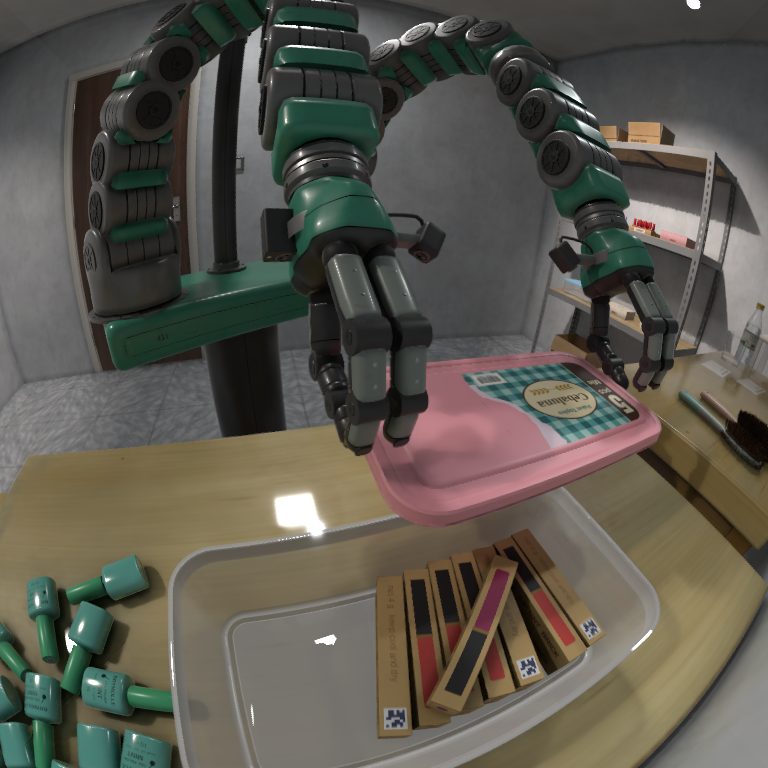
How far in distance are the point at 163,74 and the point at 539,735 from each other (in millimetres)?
766

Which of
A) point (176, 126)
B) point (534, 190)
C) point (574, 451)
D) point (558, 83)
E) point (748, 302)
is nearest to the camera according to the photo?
point (574, 451)

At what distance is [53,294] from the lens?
5.065ft

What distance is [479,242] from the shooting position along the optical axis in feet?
7.891

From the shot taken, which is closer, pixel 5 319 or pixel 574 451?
pixel 574 451

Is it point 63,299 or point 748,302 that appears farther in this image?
point 63,299

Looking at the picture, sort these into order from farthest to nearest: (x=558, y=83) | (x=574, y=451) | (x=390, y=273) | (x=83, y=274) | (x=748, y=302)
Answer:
(x=83, y=274) → (x=748, y=302) → (x=558, y=83) → (x=574, y=451) → (x=390, y=273)

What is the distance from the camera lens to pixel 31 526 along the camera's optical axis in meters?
0.207

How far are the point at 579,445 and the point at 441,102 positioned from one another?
2.474 m

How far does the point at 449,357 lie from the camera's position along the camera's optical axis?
242.8 centimetres

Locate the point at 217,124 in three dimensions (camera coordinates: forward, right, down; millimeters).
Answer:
(504, -325, -506)

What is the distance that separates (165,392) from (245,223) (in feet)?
3.626

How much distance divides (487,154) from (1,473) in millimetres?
3565

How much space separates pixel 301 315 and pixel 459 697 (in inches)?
24.60

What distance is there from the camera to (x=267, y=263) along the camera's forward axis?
2.437ft

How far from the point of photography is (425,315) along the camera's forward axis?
8.439 ft

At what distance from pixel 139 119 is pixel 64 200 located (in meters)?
2.069

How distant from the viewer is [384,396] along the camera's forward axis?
164 mm

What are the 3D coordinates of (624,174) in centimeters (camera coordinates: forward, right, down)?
(164.3, 157.3, -137.0)

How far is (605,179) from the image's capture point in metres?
0.266

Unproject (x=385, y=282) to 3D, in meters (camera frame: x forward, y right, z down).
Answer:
(0.171, 0.001, -0.051)

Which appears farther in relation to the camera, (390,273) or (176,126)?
(176,126)

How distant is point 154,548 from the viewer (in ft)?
0.770
